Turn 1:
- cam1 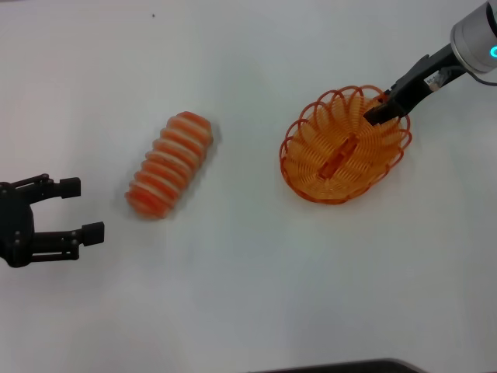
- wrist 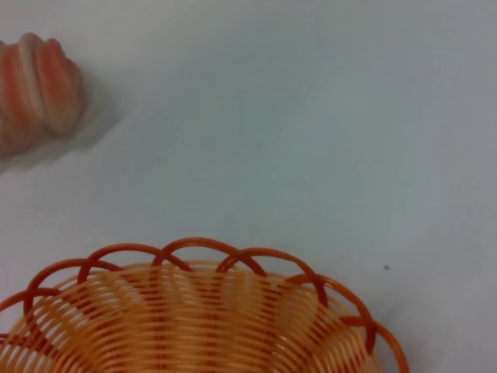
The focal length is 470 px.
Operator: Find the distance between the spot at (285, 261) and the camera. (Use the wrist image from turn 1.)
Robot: The spot at (285, 261) is at a depth of 24.2 centimeters.
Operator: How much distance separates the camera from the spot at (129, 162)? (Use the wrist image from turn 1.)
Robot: The spot at (129, 162) sits 29.3 centimeters from the camera.
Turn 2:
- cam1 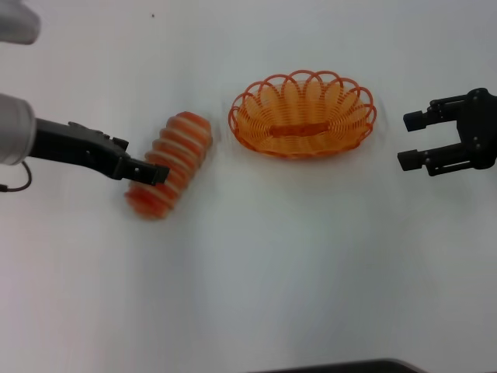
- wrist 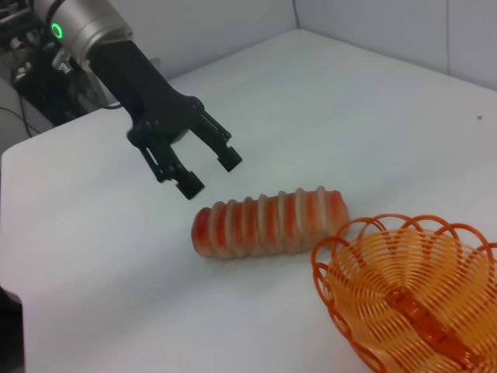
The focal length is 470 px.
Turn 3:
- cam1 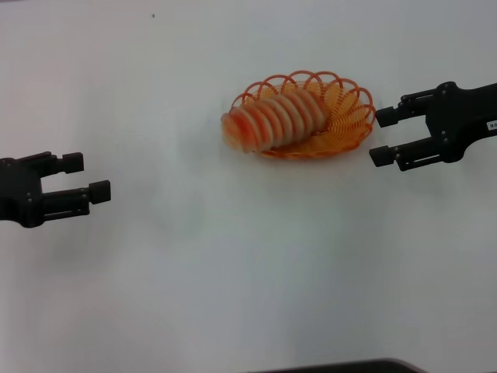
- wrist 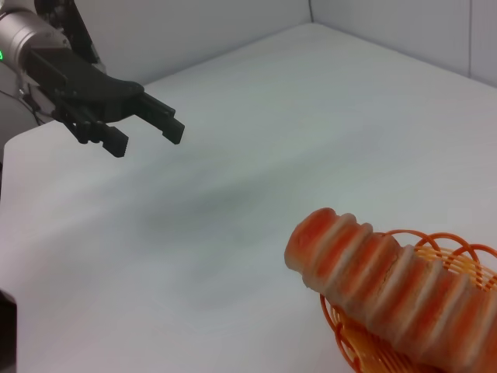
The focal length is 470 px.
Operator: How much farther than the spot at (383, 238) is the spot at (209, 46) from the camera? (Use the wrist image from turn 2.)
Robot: Along the viewing axis, the spot at (209, 46) lies beyond the spot at (383, 238) by 53.6 centimeters.
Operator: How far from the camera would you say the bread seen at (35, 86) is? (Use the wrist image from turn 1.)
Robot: The estimated depth of the bread seen at (35, 86) from the camera is 26.7 centimeters.
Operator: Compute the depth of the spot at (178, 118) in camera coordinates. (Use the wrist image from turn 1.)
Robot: The camera depth at the spot at (178, 118) is 30.2 centimeters.
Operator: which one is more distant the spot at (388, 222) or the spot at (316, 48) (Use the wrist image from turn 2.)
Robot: Measured from the camera, the farther of the spot at (388, 222) and the spot at (316, 48) is the spot at (316, 48).
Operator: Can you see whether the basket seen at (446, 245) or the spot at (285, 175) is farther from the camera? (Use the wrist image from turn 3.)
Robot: Of the pair the basket seen at (446, 245) and the spot at (285, 175), the one farther out is the spot at (285, 175).
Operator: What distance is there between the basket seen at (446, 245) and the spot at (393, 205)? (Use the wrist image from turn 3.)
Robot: The distance of the basket seen at (446, 245) from the spot at (393, 205) is about 7.4 centimeters.
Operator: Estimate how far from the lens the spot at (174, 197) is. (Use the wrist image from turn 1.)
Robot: Along the camera's viewing axis, the spot at (174, 197) is 27.9 centimeters out.
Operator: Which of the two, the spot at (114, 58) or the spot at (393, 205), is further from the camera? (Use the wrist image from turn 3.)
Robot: As for the spot at (114, 58) and the spot at (393, 205), the farther away is the spot at (114, 58).
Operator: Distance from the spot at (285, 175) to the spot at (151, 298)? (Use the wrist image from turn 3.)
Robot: Measured point to point, the spot at (151, 298) and the spot at (285, 175) are 20.9 centimeters apart.
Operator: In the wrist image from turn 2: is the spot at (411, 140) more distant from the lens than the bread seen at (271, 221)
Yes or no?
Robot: yes
